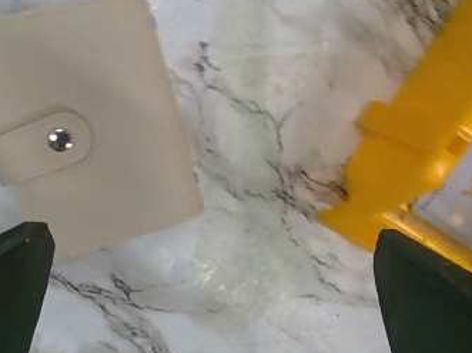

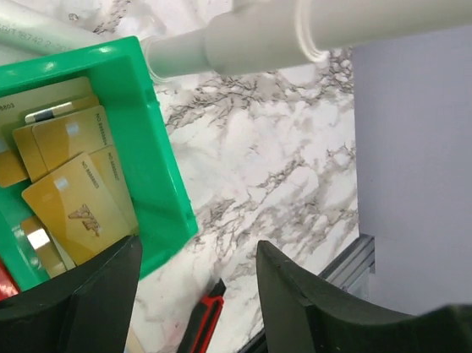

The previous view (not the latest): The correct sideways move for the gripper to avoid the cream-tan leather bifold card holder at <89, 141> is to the right.
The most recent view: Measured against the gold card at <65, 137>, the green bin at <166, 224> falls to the right in the image.
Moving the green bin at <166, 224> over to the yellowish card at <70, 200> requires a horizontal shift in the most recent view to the left.
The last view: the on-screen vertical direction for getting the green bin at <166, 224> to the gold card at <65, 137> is up
